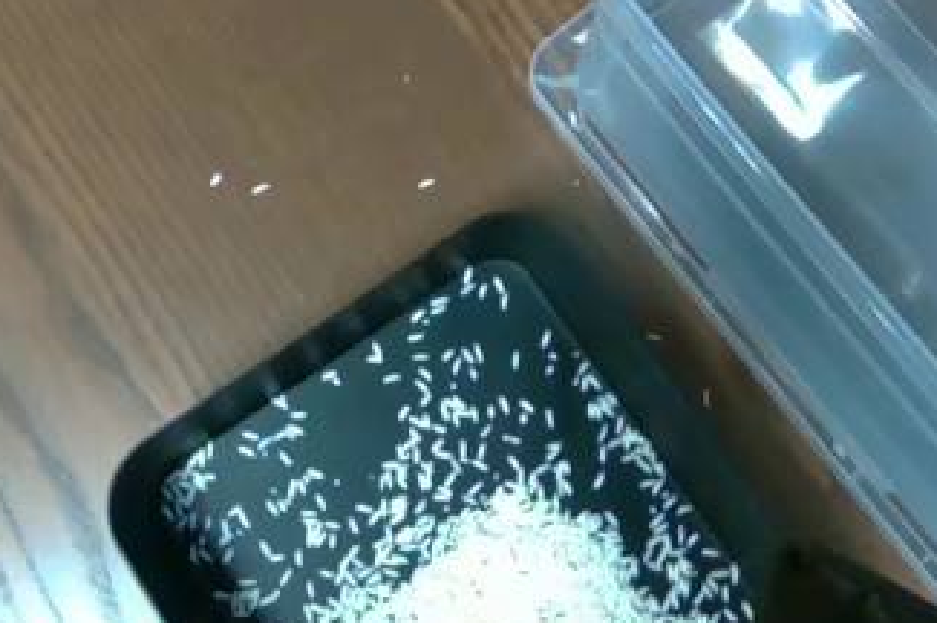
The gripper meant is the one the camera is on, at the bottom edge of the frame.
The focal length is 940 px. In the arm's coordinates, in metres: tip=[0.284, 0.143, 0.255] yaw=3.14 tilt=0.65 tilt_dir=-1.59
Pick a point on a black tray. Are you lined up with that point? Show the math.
Black tray: pixel (517, 240)
Where the gripper would land, going straight down: (341, 484)
Error right in the picture ≈ 0.069 m
Error up in the picture ≈ 0.094 m
Picture right, in the arm's axes = (cos(yaw), sin(yaw)) = (cos(3.14), sin(3.14)) = (-1.000, 0.002)
Picture up, in the arm's axes = (-sin(yaw), cos(yaw)) = (-0.002, -1.000)
Move = error right * picture right + error up * picture up = 0.069 * (-1.000, 0.002) + 0.094 * (-0.002, -1.000) = (-0.069, -0.094) m
New position = tip + move = (0.284, 0.143) + (-0.069, -0.094) = (0.215, 0.049) m
Length of the move = sqrt((-0.069)^2 + (-0.094)^2) = 0.117 m
Lined up (within 0.02 m)? 0.117 >= 0.02, so no
